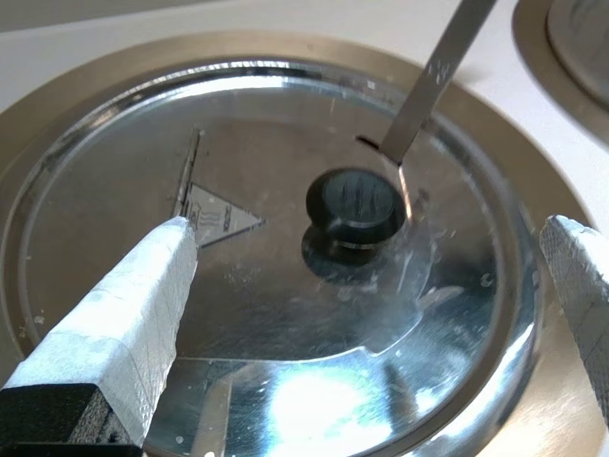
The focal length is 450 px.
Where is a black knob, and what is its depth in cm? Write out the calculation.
Pixel: (355, 203)
Edge pixels: (306, 208), (404, 208)
Size in pixels = 404 - 306 = 98 px
True size: about 4.3 cm
Distance from the camera = focal length * true size / size in pixels = 450 * 4.3 / 98 = 19.7 cm
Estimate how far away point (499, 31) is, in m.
0.34
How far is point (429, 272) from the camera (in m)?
0.21
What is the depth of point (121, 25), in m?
0.30
